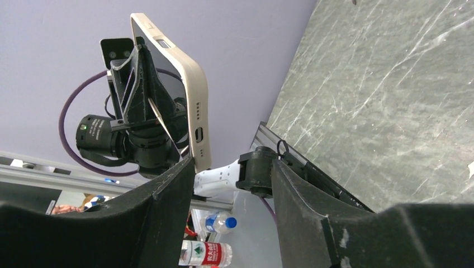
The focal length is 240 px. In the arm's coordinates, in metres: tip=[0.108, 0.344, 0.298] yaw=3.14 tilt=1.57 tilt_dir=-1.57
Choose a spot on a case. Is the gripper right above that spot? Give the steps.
Case: at (197, 106)
Where the gripper would land: (232, 163)
Gap right in the image ≈ 0.025 m, after correcting for the viewing angle (in raw pixels, the point is left of the landing spot)
Gap up in the image ≈ 0.012 m
Image right, in the arm's axes = (cos(yaw), sin(yaw)) = (cos(3.14), sin(3.14)) = (-1.000, 0.002)
Image up, in the arm's axes = (-sin(yaw), cos(yaw)) = (-0.002, -1.000)
Move = gap right · image right + gap up · image up = 0.025 · (-1.000, 0.002) + 0.012 · (-0.002, -1.000) = (-0.025, -0.012) m
Goal = tip + move = (0.108, 0.344) + (-0.025, -0.012) = (0.083, 0.332) m
Length of the move = √((-0.025)² + (-0.012)²) = 0.028 m
Lined up (within 0.02 m)? 0.028 ≥ 0.02, so no
